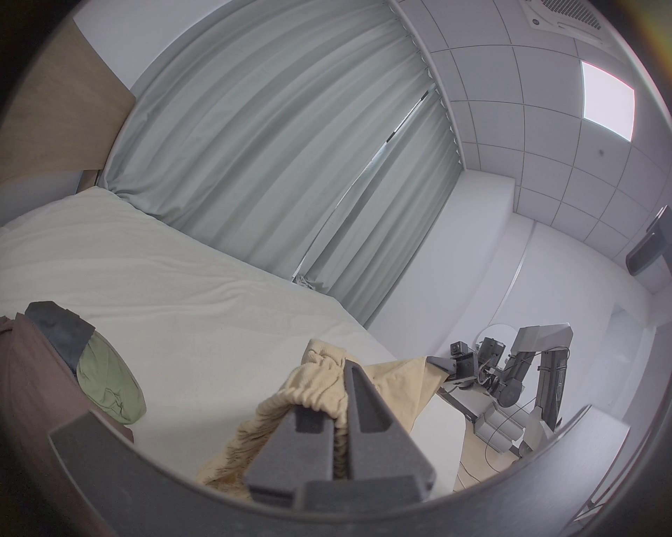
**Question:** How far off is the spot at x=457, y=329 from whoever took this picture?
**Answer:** 208.3 centimetres.

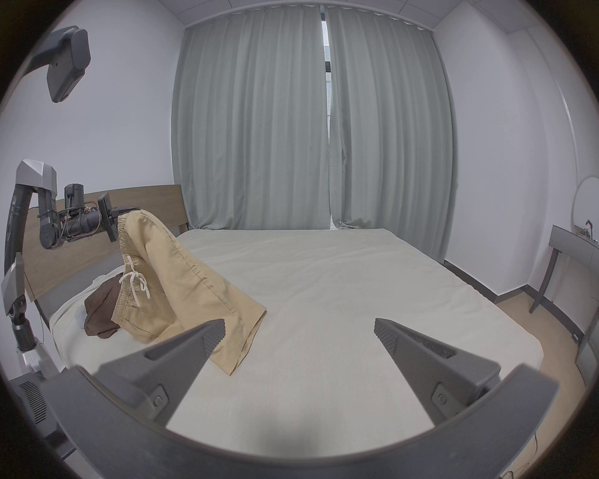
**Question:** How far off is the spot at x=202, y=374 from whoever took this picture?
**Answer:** 26.4 centimetres.

